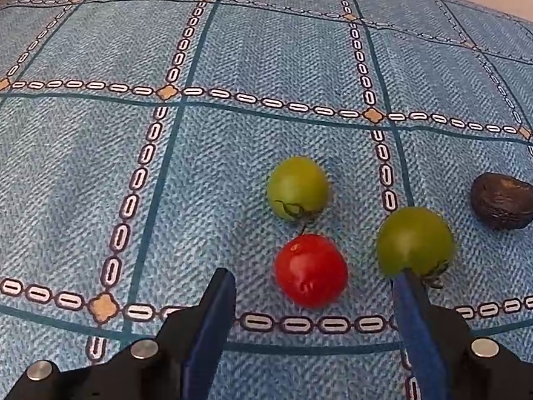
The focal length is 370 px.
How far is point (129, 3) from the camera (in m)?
0.265
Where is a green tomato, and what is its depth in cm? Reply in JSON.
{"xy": [297, 190], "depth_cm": 16.0}
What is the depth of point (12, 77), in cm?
18.9
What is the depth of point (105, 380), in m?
0.063
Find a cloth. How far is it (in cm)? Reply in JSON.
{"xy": [88, 154], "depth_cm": 16.9}
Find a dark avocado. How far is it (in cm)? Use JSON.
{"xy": [502, 200], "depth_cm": 17.8}
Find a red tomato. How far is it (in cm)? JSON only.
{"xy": [310, 266], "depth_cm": 12.5}
